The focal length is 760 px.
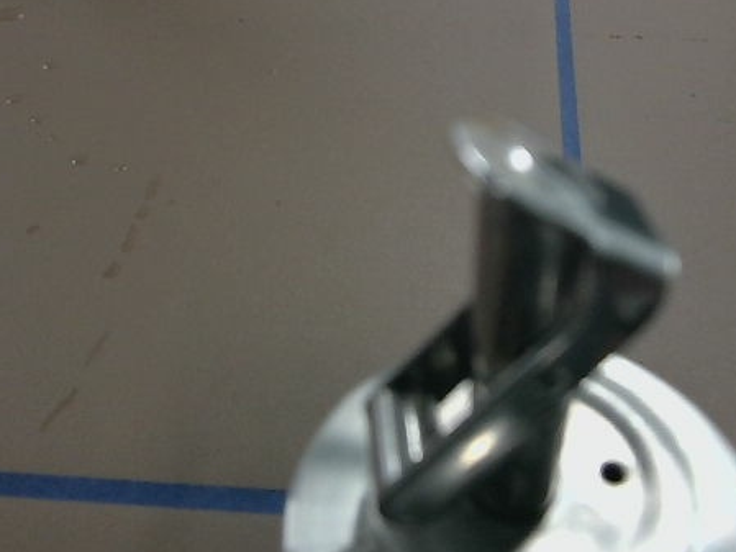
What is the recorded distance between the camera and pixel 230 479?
12.20 inches

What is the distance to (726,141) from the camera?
41.7 cm

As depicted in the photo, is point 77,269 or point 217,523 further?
point 77,269

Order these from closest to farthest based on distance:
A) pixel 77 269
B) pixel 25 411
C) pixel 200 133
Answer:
pixel 25 411 < pixel 77 269 < pixel 200 133

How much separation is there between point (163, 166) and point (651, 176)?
26.8cm

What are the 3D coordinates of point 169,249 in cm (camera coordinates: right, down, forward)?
(-9.9, -1.3, 38.7)

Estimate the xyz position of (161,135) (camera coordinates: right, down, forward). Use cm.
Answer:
(-11.8, -8.1, 44.0)

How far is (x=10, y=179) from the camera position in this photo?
423 mm

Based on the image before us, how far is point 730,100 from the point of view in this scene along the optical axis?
0.439 m

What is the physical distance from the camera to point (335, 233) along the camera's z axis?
15.27 inches

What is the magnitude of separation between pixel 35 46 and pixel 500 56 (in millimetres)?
300

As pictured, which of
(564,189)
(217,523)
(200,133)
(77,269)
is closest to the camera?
(564,189)

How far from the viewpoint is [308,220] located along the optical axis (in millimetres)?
394

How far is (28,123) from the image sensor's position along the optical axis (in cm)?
45.2

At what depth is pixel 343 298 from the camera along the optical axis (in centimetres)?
36.2

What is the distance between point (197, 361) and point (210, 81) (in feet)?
0.664

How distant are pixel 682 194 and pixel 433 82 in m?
0.163

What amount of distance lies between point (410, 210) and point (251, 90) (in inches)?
5.47

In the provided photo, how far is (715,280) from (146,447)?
0.270 meters

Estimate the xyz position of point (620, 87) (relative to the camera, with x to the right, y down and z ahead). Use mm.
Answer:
(154, -115, 451)

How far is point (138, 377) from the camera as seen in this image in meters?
0.342

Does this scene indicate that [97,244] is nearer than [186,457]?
No

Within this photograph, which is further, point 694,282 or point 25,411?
point 694,282
